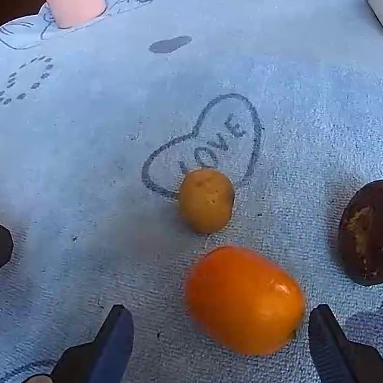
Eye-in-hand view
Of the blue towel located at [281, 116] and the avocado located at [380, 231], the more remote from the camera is the blue towel.
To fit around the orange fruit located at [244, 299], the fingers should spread 41 millimeters.
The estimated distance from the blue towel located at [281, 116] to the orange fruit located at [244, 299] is 127 millimeters.
